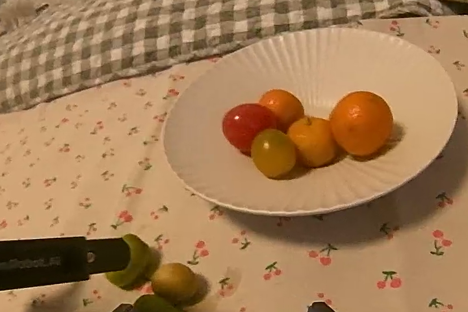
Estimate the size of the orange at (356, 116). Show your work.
True span: about 4.0 cm
Edge pixels: (339, 100), (384, 144)
Span in pixels = sqrt((384 - 339)^2 + (144 - 100)^2) = 63 px
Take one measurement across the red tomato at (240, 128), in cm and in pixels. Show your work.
True span: about 3.5 cm
Edge pixels: (228, 141), (264, 107)
Span in pixels = sqrt((264 - 228)^2 + (141 - 107)^2) = 50 px
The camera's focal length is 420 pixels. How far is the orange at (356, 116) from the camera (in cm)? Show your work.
Depth = focal length * true span / span in pixels = 420 * 4.0 / 63 = 26.7 cm
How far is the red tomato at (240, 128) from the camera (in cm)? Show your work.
Depth = focal length * true span / span in pixels = 420 * 3.5 / 50 = 29.4 cm
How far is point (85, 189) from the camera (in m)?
0.363
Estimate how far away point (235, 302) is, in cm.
24.3
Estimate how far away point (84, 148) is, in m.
0.414
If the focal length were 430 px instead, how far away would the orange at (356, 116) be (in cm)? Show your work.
Depth = focal length * true span / span in pixels = 430 * 4.0 / 63 = 27.3 cm
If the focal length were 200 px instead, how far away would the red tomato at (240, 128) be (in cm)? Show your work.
Depth = focal length * true span / span in pixels = 200 * 3.5 / 50 = 14.0 cm
